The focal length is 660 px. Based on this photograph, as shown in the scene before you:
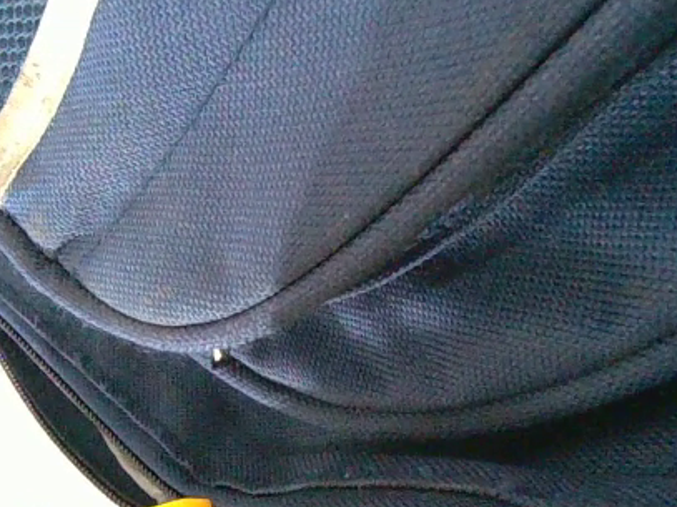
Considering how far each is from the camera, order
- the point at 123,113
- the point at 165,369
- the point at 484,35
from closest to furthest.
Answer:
the point at 484,35
the point at 123,113
the point at 165,369

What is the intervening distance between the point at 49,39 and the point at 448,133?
0.206ft

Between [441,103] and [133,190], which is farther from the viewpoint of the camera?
[133,190]

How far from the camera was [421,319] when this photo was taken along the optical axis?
95 mm

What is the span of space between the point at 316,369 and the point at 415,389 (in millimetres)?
16

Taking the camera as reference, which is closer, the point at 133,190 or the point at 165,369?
the point at 133,190

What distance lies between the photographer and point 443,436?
0.315 feet

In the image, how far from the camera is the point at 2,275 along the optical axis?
152 mm

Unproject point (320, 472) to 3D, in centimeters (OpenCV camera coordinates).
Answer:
(-0.3, 3.5, 10.2)

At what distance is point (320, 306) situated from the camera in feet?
0.314

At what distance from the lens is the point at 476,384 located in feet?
0.303

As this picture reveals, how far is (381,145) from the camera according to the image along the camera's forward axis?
83 mm

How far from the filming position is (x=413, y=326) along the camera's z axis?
9.6 cm

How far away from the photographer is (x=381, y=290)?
96 mm

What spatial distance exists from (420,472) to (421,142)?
4.5 cm

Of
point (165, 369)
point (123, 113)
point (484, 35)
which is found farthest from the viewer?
point (165, 369)

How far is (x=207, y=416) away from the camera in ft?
0.397

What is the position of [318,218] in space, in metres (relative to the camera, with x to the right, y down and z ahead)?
(-0.003, -0.005, 0.089)

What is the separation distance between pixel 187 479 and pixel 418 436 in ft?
0.153

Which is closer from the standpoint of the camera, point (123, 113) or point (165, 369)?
point (123, 113)

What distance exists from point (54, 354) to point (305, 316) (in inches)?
2.84

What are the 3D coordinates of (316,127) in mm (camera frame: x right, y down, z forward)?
(-3, -16, 86)
